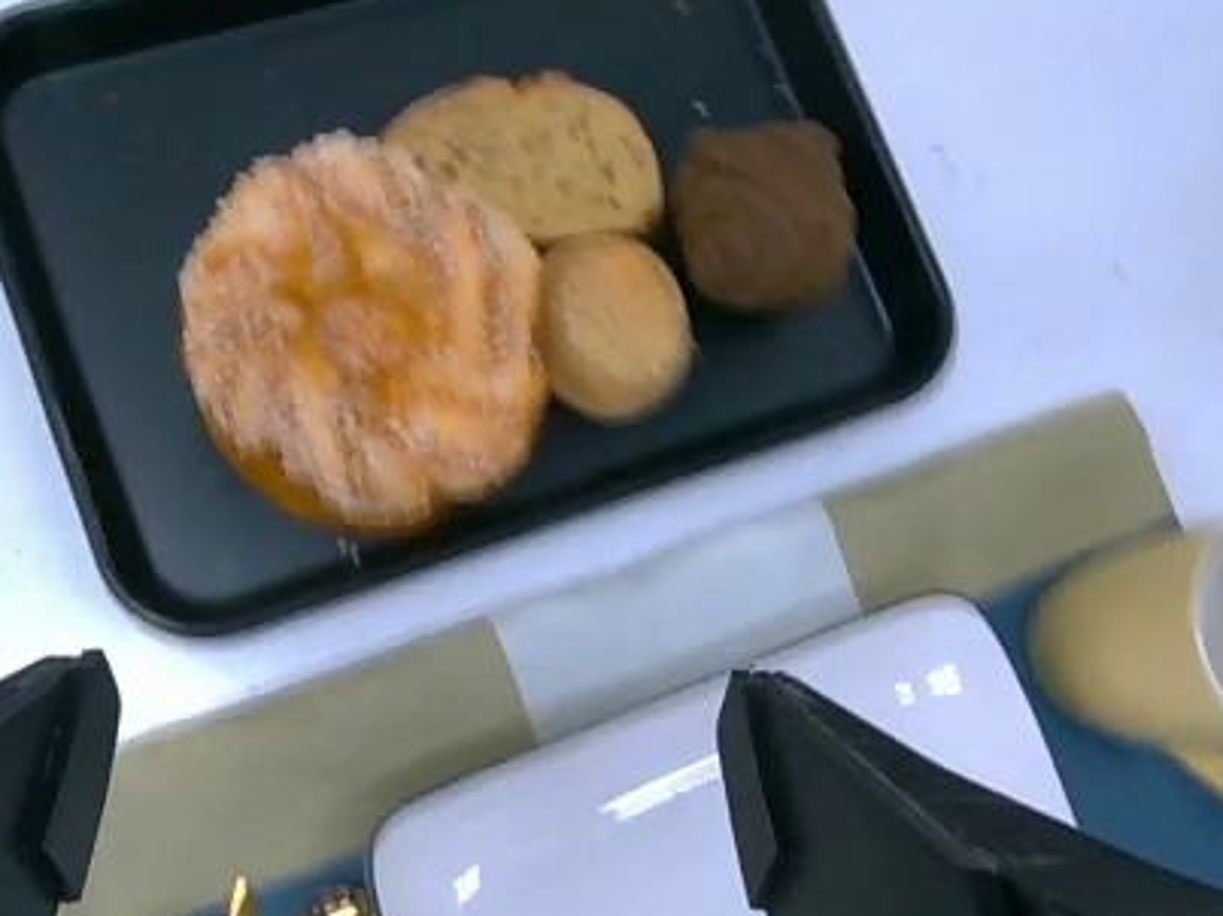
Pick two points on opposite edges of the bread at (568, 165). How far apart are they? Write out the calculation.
Real size ≈ 9.3 cm
Edge pixels: (448, 89), (658, 222)
Size in the image = √((658 − 448)² + (222 − 89)²) = 249 px
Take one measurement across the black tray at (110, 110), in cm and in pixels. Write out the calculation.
Real size ≈ 34.1 cm
Edge pixels: (31, 354), (851, 69)
Size in the image = √((851 − 31)² + (354 − 69)²) = 868 px
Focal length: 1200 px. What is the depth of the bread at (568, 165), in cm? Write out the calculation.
Distance from the camera = focal length × real size / size in the image = 1200 × 9.3 / 249 = 44.8 cm
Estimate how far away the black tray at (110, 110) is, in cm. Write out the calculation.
Distance from the camera = focal length × real size / size in the image = 1200 × 34.1 / 868 = 47.1 cm
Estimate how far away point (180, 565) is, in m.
0.421
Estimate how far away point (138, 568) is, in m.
0.416
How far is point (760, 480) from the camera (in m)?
0.467
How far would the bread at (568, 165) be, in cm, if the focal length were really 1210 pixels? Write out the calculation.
Distance from the camera = focal length × real size / size in the image = 1210 × 9.3 / 249 = 45.2 cm
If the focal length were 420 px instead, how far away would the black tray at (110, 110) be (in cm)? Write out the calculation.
Distance from the camera = focal length × real size / size in the image = 420 × 34.1 / 868 = 16.5 cm
